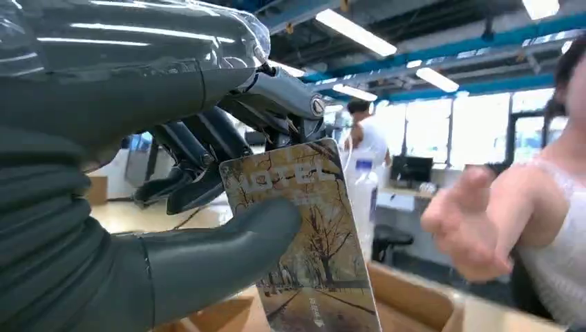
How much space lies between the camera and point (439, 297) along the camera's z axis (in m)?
0.207

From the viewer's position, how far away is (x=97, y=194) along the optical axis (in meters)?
1.209

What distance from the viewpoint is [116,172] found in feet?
4.401

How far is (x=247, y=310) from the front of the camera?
12.24 inches

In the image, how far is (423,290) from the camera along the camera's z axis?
8.48 inches
